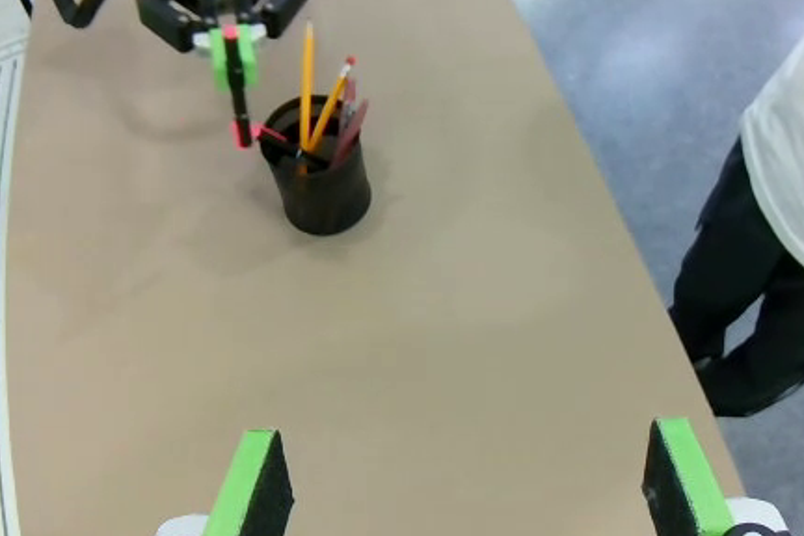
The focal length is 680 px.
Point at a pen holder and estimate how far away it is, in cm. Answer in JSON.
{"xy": [326, 196], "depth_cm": 54.8}
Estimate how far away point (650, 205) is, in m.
1.736
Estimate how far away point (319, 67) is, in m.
0.693
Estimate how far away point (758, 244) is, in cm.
82.4
